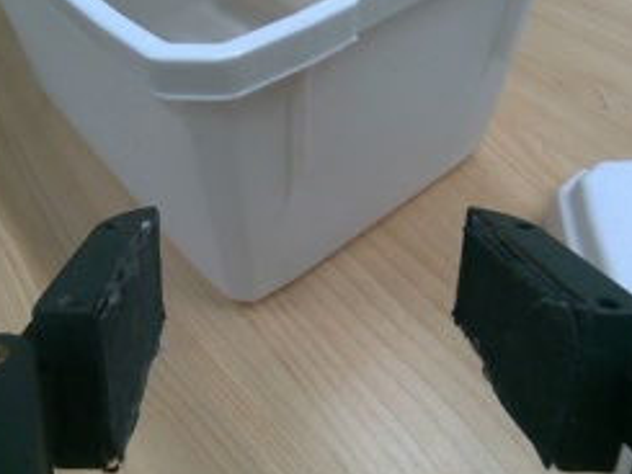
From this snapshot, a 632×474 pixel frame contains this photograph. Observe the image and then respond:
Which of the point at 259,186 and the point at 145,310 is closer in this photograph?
the point at 145,310

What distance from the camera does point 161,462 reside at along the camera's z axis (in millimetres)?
197

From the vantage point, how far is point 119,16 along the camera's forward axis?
13.9 centimetres

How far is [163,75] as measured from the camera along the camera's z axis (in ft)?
0.429

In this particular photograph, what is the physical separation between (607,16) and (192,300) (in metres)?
0.324

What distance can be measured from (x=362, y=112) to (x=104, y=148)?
143 mm

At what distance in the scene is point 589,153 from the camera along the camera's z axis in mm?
294

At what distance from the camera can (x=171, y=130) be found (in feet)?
0.537

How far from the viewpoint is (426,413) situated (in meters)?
0.209

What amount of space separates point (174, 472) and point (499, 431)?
0.115 metres

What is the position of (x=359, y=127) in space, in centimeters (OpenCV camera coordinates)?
(1.5, -3.8, 19.4)

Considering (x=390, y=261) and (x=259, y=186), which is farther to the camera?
(x=390, y=261)

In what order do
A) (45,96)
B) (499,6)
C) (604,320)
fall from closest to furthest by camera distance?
(604,320) → (499,6) → (45,96)

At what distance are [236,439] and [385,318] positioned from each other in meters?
0.076

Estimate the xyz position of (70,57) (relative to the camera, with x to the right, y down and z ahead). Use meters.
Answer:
(-0.100, -0.073, 0.216)

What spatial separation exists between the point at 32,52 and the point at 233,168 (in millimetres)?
187

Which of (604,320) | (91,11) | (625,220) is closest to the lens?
(604,320)

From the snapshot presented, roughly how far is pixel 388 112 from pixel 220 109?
7.7 centimetres

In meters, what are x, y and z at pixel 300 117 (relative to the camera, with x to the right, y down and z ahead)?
(-0.005, -0.035, 0.164)

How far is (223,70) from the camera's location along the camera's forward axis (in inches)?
5.12

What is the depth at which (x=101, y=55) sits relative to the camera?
7.06 inches

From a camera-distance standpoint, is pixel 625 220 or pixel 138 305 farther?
pixel 625 220

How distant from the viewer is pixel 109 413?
7.1cm
